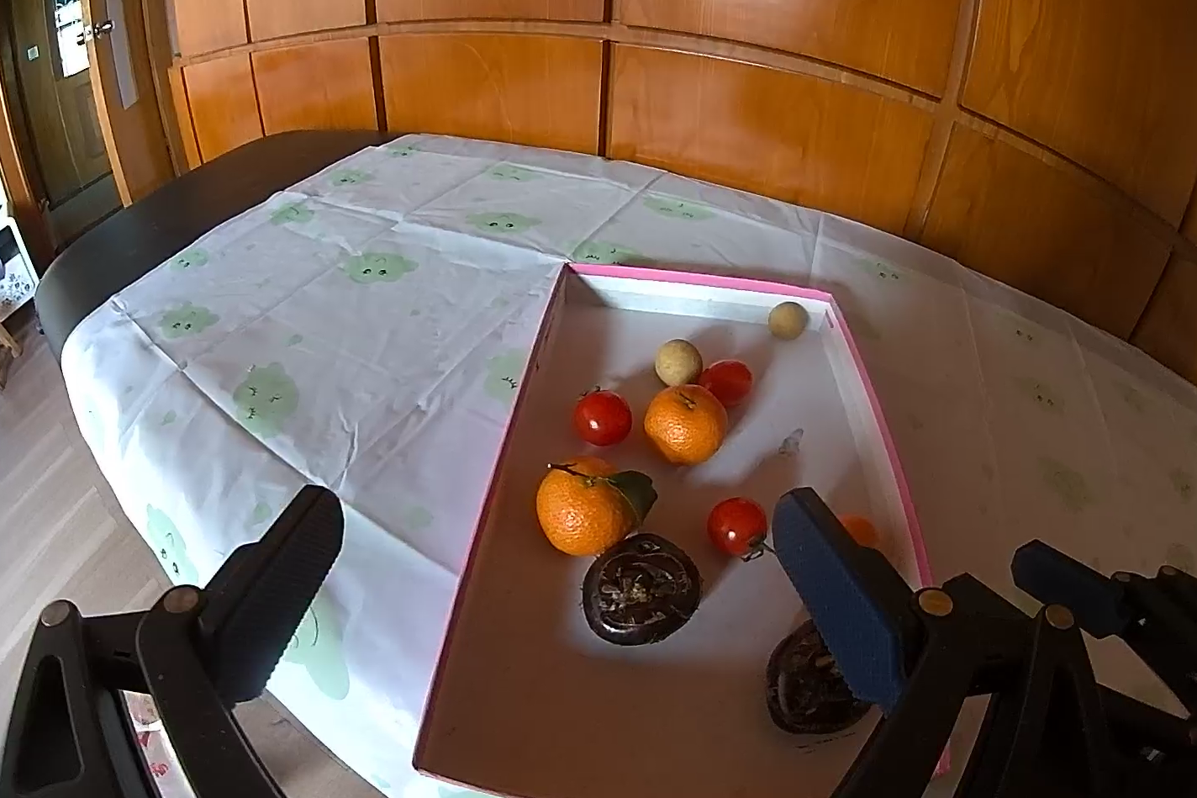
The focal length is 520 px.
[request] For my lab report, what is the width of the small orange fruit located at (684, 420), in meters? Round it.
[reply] The small orange fruit located at (684, 420) has a width of 0.04 meters.
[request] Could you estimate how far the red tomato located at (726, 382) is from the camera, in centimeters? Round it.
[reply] Seen from the camera, the red tomato located at (726, 382) lies at a depth of 26 centimeters.
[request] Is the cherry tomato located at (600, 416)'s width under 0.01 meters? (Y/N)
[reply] N
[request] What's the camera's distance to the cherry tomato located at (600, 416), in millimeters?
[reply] The distance from the camera to the cherry tomato located at (600, 416) is 243 millimeters.
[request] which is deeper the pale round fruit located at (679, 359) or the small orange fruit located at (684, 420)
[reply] Between the pale round fruit located at (679, 359) and the small orange fruit located at (684, 420), the one lying at greater depth is the pale round fruit.
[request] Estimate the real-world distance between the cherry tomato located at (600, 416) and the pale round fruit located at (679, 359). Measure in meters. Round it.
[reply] As the crow flies, the cherry tomato located at (600, 416) to the pale round fruit located at (679, 359) is 0.06 meters.
